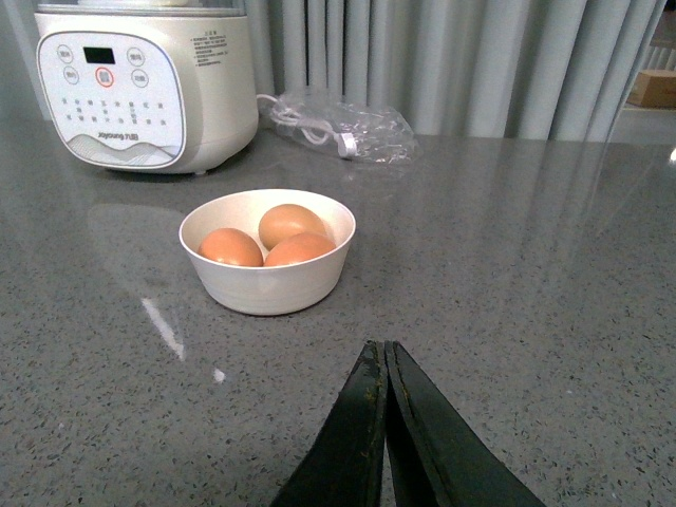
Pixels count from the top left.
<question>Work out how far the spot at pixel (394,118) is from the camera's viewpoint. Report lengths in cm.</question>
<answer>55.6 cm</answer>
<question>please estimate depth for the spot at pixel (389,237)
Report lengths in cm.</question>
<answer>37.9 cm</answer>
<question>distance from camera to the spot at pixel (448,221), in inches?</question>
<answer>16.1 in</answer>
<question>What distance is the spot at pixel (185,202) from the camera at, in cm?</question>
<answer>43.6 cm</answer>
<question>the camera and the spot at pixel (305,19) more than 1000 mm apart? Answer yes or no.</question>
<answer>No</answer>
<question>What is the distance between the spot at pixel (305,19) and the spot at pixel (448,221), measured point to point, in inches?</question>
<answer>16.3 in</answer>
